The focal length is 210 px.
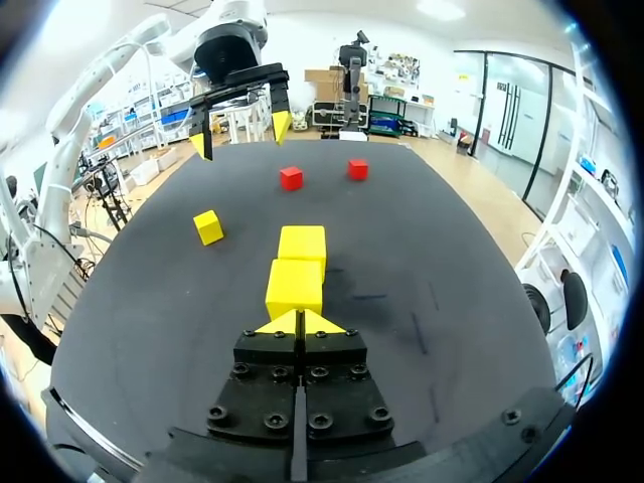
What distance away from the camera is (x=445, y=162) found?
259.6cm

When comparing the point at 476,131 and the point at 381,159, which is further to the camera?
the point at 476,131

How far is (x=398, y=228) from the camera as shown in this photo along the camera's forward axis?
0.29 metres

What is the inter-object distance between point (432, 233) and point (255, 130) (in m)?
2.78

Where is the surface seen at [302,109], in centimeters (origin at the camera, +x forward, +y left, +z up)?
(359.8, 11.5, 241.7)

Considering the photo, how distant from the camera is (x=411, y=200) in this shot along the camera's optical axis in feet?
1.13

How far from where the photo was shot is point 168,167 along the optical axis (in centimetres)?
256.1

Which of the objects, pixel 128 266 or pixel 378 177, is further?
pixel 378 177

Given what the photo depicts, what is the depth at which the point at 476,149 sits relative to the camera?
2.90m

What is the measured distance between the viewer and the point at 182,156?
9.405ft

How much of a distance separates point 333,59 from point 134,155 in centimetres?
453.2

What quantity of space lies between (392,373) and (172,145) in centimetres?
485.6

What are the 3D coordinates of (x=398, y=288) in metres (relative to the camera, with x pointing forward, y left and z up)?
(0.211, -0.098, -0.058)

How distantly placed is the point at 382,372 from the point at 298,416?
0.258ft

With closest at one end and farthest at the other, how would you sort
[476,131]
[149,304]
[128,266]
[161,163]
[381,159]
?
1. [149,304]
2. [128,266]
3. [381,159]
4. [161,163]
5. [476,131]

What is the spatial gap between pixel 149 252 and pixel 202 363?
0.20 meters

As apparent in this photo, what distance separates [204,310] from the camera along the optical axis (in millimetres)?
191

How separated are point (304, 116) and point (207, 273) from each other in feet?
12.67

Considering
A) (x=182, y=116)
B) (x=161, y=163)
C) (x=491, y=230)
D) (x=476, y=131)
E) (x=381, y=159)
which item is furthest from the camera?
(x=182, y=116)

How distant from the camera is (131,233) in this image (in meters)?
0.28

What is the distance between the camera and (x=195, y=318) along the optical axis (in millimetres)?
182

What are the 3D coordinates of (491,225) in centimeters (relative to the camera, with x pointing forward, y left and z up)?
(148.5, -176.7, 8.3)

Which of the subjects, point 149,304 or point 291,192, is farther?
point 291,192
